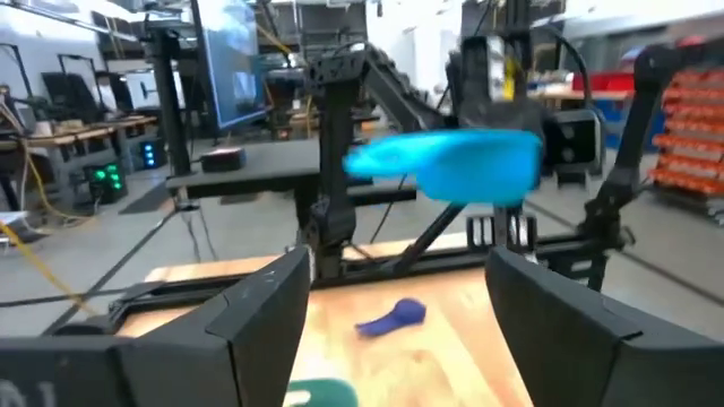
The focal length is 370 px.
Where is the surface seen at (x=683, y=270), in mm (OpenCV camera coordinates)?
(1986, 396, 2254)

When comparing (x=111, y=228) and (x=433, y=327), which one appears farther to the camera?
(x=111, y=228)

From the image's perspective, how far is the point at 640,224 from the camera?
9.632 feet

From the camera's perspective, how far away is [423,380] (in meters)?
0.472

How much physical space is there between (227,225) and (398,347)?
2936 millimetres

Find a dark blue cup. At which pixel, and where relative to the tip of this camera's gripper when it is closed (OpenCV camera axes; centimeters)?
[390, 319], offset (3.2, 16.1, 47.8)

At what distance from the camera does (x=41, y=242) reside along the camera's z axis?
3042 millimetres

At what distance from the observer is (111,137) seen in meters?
4.385

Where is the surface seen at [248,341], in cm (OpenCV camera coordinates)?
(-2.1, 2.4, 6.5)

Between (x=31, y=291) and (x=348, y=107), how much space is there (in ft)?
9.371

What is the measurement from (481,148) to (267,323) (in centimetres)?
15.5

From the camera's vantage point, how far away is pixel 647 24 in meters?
4.316

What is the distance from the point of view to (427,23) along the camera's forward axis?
4.789m

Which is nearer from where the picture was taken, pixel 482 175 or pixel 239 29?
pixel 482 175

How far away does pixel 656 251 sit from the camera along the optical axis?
249.4cm

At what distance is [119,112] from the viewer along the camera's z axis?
188.01 inches

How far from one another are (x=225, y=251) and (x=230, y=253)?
0.071 metres

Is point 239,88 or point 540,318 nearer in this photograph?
point 540,318
